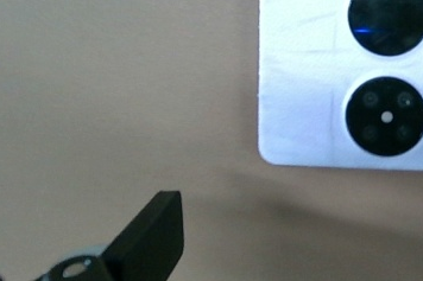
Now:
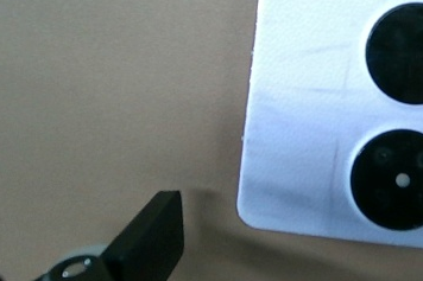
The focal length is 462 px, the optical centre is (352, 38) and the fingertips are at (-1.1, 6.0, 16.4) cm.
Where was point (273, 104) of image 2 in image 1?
[279, 66]
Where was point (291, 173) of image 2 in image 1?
[299, 119]
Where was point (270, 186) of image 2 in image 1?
[283, 131]
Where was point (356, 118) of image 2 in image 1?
[346, 71]
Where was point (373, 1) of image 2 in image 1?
out of view
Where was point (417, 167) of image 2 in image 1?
[398, 106]
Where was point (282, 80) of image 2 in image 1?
[284, 46]
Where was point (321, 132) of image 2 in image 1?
[319, 84]
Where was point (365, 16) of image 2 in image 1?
out of view
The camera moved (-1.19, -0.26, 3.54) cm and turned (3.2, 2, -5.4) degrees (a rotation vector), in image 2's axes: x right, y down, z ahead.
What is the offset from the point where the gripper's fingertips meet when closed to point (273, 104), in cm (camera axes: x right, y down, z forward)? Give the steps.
Match in image 1: (279, 66)
Lens distortion: small
Without the rotation = (279, 66) rotated by (-3.2, -2, 5.4) degrees = (258, 84)
Parallax in y = 84 - 104 = -20 px
Pixels from centre = 84 - 38 = 46 px
Depth = (focal length * move down - pixels from centre * move ahead) / parallax = (462 * (-0.26) - 46 * 3.54) / (-20) = (-120.12 - 162.84) / (-20) = -282.96 / (-20) = 14.1 cm
Right of the camera = (x - centre x) * depth / focal length = (273 - 352) * 14.1 / 462 = -2.4 cm
Down from the camera = (y - centre y) * depth / focal length = (104 - 38) * 14.1 / 462 = 2.0 cm
From the fingertips = (right, down, depth) - fingertips = (-2.4, 2.0, 14.1) - (-1.1, 6.0, 16.4) = (-1.3, -4.0, -2.3) cm
Is that point where the fingertips would close? no
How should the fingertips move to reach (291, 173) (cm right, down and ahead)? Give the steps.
Match in image 1: (299, 119)
Lens distortion: small
Without the rotation = (299, 119) rotated by (-3.2, -2, 5.4) degrees = (273, 140)
Parallax in y = 140 - 173 = -33 px
Pixels from centre = 140 - 38 = 102 px
Depth = (focal length * move down - pixels from centre * move ahead) / parallax = (462 * (-0.26) - 102 * 3.54) / (-33) = (-120.12 - 361.08) / (-33) = -481.2 / (-33) = 14.6 cm
Right of the camera = (x - centre x) * depth / focal length = (291 - 352) * 14.6 / 462 = -1.9 cm
Down from the camera = (y - centre y) * depth / focal length = (173 - 38) * 14.6 / 462 = 4.3 cm
From the fingertips = (right, down, depth) - fingertips = (-1.9, 4.3, 14.6) - (-1.1, 6.0, 16.4) = (-0.8, -1.7, -1.8) cm
Is that point where the fingertips would close? no
